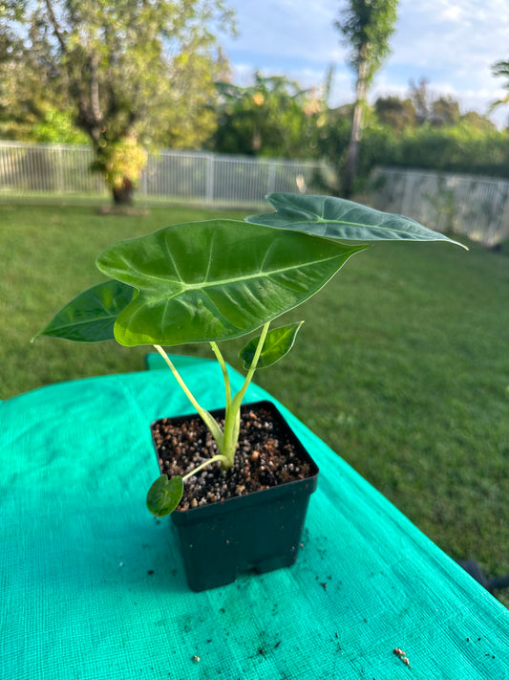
In the real world, how long is the large green leaf at pixel x=216, y=279?
[A] 32.9 inches
[B] 5.8 inches
[C] 18.5 inches
[D] 10.4 inches
Answer: [B]
